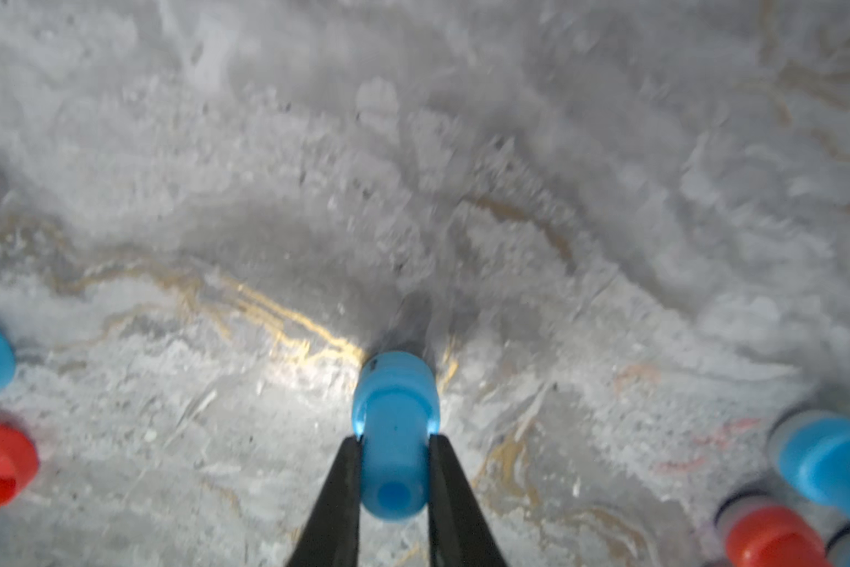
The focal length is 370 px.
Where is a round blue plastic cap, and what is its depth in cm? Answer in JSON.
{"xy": [394, 400], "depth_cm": 9.7}
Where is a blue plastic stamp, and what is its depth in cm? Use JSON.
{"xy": [827, 455], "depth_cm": 10.7}
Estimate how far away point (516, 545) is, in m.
0.132
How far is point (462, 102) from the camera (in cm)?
9.6
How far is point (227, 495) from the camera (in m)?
0.128
